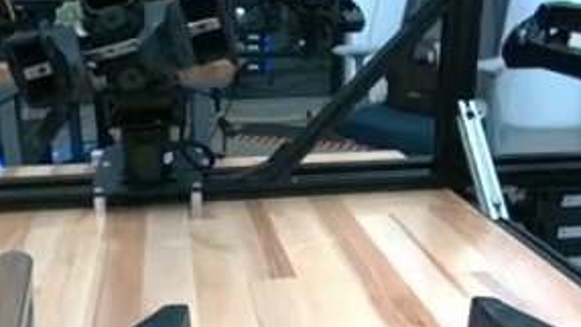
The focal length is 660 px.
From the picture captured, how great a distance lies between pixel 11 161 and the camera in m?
2.04

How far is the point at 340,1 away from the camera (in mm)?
1942

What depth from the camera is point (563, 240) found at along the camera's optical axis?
847 mm

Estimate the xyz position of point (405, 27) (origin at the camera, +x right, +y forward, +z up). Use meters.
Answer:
(0.127, 0.756, 0.151)

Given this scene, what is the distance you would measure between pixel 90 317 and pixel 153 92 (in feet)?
0.92

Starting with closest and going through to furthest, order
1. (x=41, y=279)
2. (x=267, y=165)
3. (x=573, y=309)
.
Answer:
(x=573, y=309)
(x=41, y=279)
(x=267, y=165)

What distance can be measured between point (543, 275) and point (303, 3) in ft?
5.33

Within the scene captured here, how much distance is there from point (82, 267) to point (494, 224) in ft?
1.38

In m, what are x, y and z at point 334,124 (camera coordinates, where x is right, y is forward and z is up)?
(0.049, 0.760, 0.043)

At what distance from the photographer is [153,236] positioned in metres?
0.65

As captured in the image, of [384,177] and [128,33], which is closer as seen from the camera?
[128,33]

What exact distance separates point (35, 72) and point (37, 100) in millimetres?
24

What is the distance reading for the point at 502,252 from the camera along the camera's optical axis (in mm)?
623

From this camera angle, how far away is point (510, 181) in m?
0.82

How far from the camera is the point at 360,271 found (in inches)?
22.75

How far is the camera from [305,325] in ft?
1.58

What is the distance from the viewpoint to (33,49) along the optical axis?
1.828 feet

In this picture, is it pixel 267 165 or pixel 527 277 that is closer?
pixel 527 277

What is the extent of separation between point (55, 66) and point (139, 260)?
0.605 feet

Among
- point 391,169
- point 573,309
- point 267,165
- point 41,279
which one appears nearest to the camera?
point 573,309

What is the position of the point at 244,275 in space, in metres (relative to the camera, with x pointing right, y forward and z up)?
(-0.040, 0.565, -0.097)

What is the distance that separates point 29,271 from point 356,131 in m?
2.32

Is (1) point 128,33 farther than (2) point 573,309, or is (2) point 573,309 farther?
(1) point 128,33
